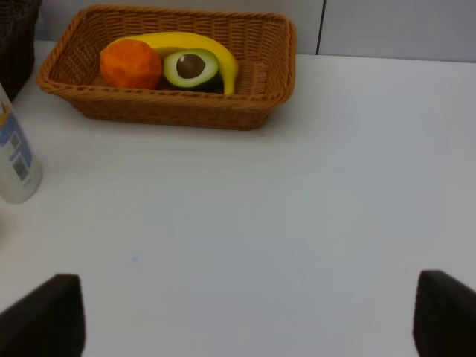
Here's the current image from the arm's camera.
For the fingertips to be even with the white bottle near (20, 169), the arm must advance 33 cm.
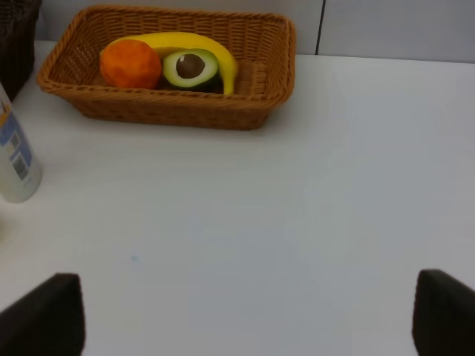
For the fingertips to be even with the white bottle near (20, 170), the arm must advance 33 cm.
